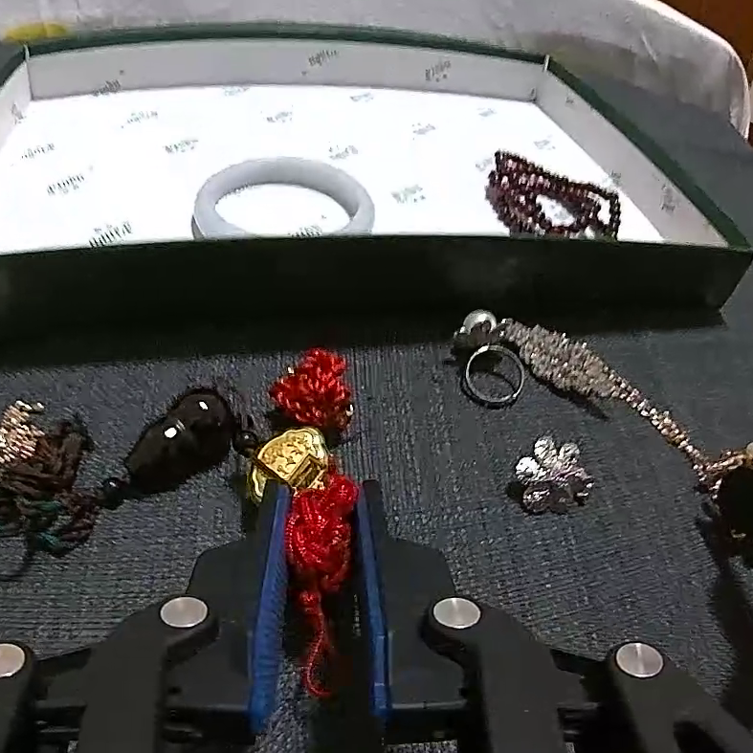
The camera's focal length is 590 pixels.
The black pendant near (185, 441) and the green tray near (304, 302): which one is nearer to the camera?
The black pendant
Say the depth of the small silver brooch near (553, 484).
14 cm
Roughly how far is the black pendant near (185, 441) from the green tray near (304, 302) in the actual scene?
6 cm
